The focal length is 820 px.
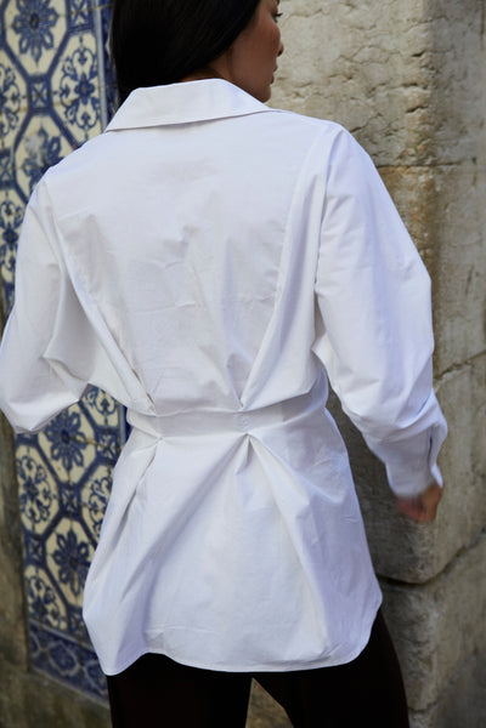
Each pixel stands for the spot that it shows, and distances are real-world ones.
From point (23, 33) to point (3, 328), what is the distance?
923mm

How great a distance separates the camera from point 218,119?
3.86 ft

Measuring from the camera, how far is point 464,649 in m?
2.03

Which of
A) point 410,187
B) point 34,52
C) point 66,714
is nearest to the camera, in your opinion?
point 410,187

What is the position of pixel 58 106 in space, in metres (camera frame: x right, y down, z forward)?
(-0.52, -0.73, 2.33)

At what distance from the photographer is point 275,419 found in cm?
126

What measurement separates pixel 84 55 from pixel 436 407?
60.7 inches

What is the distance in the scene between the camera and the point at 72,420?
100 inches

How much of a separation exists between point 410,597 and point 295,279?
1008mm

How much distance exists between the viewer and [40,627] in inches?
112

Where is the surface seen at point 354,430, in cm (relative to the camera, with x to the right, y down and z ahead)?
(25, 15, 187)

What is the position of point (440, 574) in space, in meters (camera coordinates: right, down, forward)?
(0.45, 0.49, 1.89)

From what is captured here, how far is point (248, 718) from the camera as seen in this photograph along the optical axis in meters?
2.21

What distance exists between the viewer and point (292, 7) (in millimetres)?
1767

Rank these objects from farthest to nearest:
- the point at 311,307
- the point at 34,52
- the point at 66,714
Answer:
1. the point at 66,714
2. the point at 34,52
3. the point at 311,307

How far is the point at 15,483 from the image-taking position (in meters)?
2.80

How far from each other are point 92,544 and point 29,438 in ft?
1.35

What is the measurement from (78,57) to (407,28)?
103 cm

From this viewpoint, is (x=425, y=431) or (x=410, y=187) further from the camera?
(x=410, y=187)

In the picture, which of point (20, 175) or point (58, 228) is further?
point (20, 175)

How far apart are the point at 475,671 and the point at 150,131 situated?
1.61m

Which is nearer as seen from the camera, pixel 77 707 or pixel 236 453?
pixel 236 453

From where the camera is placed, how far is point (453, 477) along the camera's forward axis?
1887 millimetres
